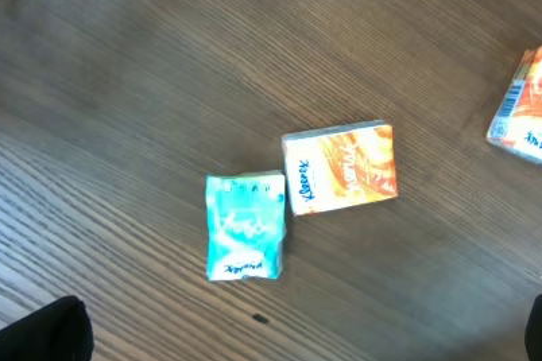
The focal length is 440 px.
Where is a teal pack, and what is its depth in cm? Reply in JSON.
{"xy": [247, 195], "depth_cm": 27.5}
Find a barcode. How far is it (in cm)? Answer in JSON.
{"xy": [511, 99], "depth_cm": 31.1}
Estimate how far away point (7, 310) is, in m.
0.302
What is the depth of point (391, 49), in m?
0.309
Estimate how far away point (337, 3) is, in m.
0.298
